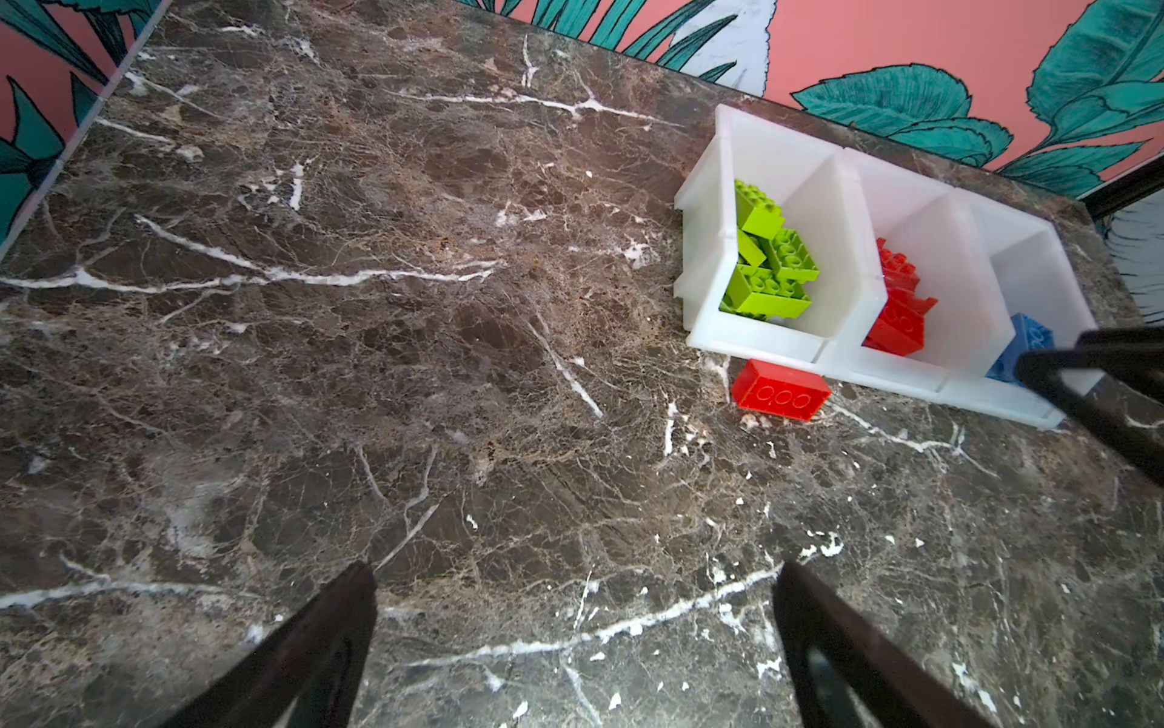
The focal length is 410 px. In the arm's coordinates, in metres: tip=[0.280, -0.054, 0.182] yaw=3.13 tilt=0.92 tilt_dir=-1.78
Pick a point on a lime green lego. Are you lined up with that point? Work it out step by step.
Lime green lego: pixel (758, 213)
Going straight down, the gripper lands at: (493, 564)
Offset right in the picture ≈ 0.191 m
Offset up in the picture ≈ 0.241 m
Picture right, in the arm's axes = (cos(yaw), sin(yaw)) = (cos(3.13), sin(3.13)) = (-1.000, 0.012)
Picture up, in the arm's axes = (-sin(yaw), cos(yaw)) = (-0.012, -1.000)
Move = offset right * picture right + offset up * picture up = 0.191 * (-1.000, 0.012) + 0.241 * (-0.012, -1.000) = (-0.194, -0.239) m
Goal = tip + move = (0.280, -0.054) + (-0.194, -0.239) = (0.086, -0.293) m
Length of the move = sqrt((-0.194)^2 + (-0.239)^2) = 0.308 m
Lined up (within 0.02 m)? 0.308 >= 0.02, so no
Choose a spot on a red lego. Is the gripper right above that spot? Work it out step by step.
Red lego: pixel (773, 390)
Going straight down, the gripper lands at: (493, 564)
Offset right in the picture ≈ 0.197 m
Offset up in the picture ≈ 0.109 m
Picture right, in the arm's axes = (cos(yaw), sin(yaw)) = (cos(3.13), sin(3.13)) = (-1.000, 0.012)
Picture up, in the arm's axes = (-sin(yaw), cos(yaw)) = (-0.012, -1.000)
Move = offset right * picture right + offset up * picture up = 0.197 * (-1.000, 0.012) + 0.109 * (-0.012, -1.000) = (-0.198, -0.107) m
Goal = tip + move = (0.280, -0.054) + (-0.198, -0.107) = (0.082, -0.161) m
Length of the move = sqrt((-0.198)^2 + (-0.107)^2) = 0.225 m
Lined up (within 0.02 m)? 0.225 >= 0.02, so no
